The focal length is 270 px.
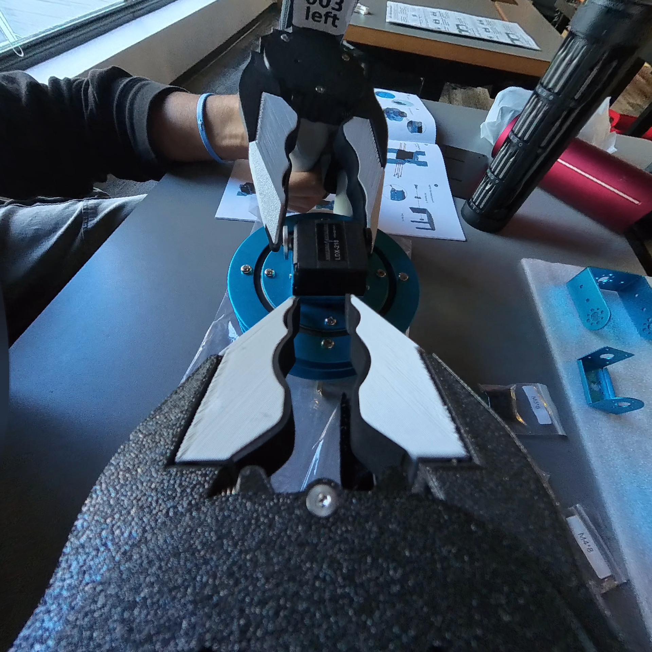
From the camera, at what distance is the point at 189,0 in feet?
7.336

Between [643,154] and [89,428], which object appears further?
[643,154]

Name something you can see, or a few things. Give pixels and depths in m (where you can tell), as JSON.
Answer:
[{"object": "clear plastic bag", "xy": [317, 423]}, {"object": "servo", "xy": [329, 261], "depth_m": 0.145}, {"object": "black cylinder", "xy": [529, 141], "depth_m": 0.255}, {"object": "manual", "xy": [416, 176], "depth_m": 0.373}, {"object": "red cylinder", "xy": [592, 183], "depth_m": 0.333}]

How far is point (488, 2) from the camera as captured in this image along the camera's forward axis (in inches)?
41.09

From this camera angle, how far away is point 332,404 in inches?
8.11

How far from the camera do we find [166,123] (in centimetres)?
30.0

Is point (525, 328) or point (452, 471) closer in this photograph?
point (452, 471)

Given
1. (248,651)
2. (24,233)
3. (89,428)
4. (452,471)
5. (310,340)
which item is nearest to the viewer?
(248,651)

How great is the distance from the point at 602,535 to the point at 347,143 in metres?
0.307

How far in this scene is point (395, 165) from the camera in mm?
380

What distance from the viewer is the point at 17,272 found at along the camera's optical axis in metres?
0.395

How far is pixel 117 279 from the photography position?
24.9 centimetres

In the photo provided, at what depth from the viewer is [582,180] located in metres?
0.340

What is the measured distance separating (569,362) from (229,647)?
30.4cm

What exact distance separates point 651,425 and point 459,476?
0.279m

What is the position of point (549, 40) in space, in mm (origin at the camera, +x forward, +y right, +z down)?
(831, 679, -867)

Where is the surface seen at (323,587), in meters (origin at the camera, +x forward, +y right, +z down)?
(0.041, 0.000, 0.040)

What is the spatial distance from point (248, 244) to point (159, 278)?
126 mm
